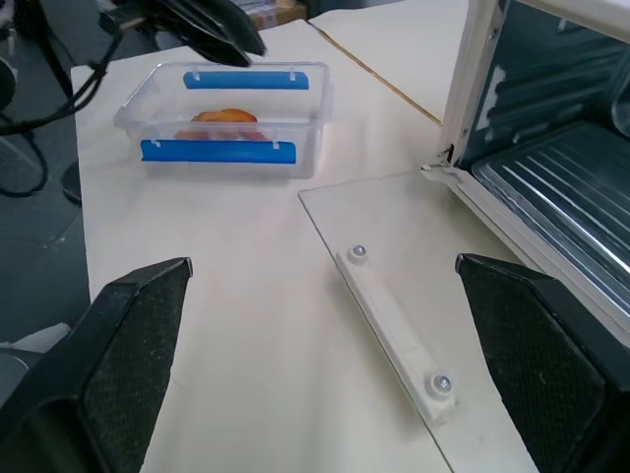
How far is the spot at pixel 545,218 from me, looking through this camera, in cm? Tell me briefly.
About 29.6 cm from the camera.
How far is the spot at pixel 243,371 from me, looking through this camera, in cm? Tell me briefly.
About 25.6 cm from the camera.
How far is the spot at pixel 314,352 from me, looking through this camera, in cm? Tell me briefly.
About 26.2 cm from the camera.
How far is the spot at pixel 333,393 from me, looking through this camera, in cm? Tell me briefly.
About 24.3 cm from the camera.
